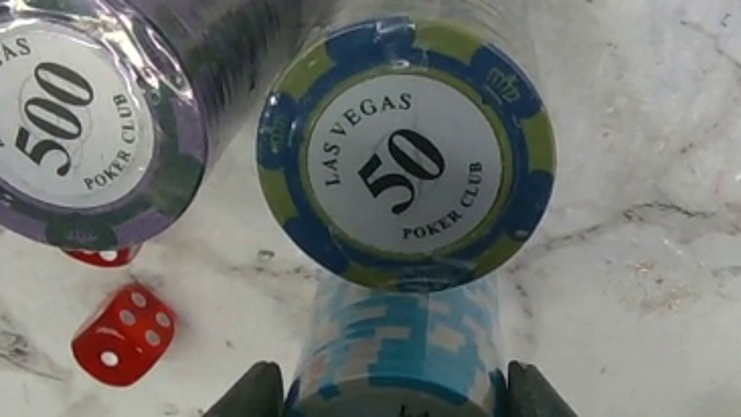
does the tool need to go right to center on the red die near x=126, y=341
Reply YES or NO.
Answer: NO
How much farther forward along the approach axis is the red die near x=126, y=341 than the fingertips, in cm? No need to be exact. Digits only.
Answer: 3
